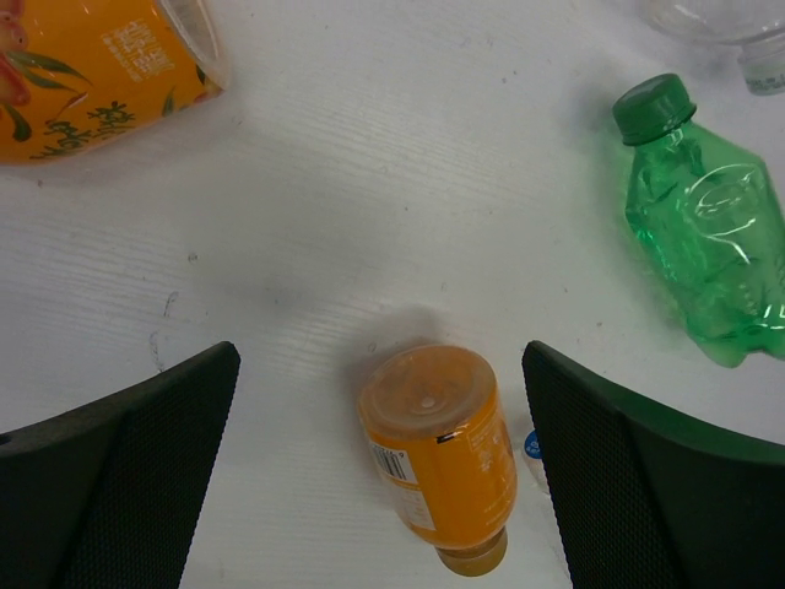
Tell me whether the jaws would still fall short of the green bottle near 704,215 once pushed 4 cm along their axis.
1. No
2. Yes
2
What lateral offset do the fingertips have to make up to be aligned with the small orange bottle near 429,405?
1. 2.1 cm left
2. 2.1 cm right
2
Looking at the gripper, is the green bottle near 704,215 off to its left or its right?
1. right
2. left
1
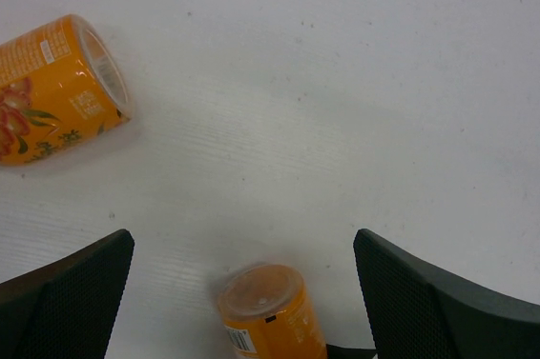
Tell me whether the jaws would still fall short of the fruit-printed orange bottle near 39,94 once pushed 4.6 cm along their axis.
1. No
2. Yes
2
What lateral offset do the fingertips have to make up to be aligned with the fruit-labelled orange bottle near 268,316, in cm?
1.4 cm right
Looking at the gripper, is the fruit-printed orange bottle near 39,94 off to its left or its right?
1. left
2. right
1
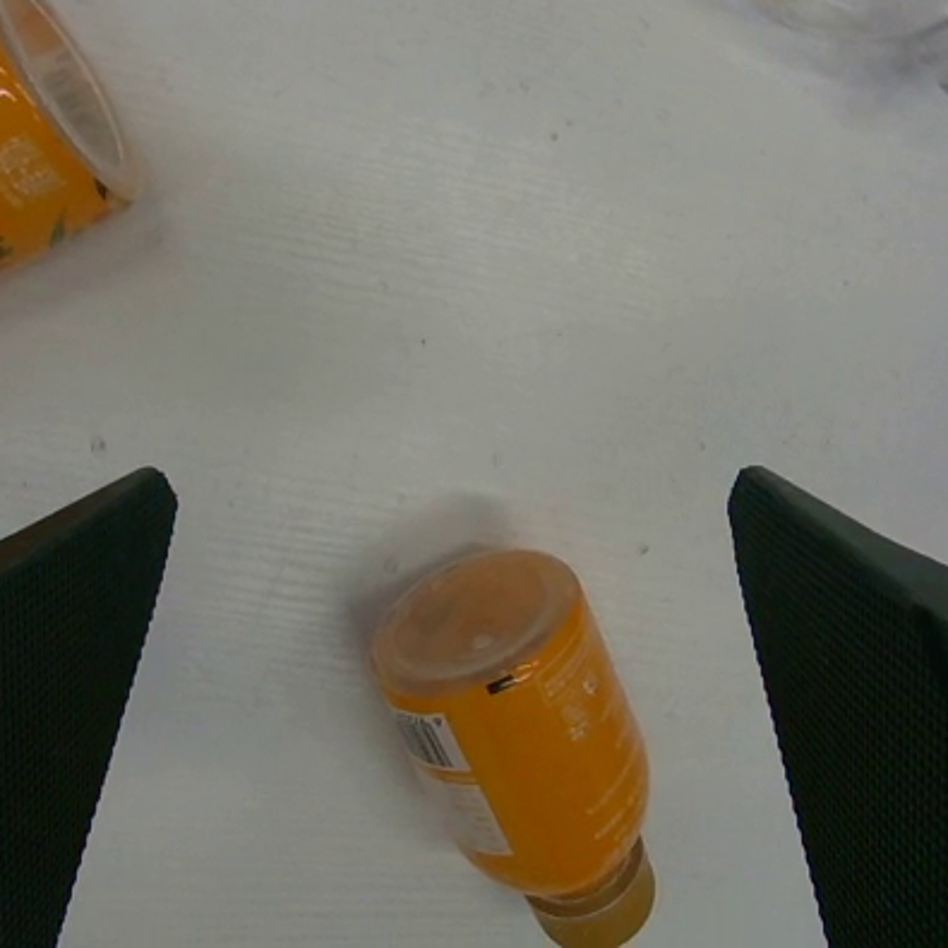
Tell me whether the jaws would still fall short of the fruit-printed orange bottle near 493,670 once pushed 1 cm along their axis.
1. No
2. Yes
2
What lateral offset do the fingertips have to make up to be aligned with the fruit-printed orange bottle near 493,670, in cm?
0.9 cm right
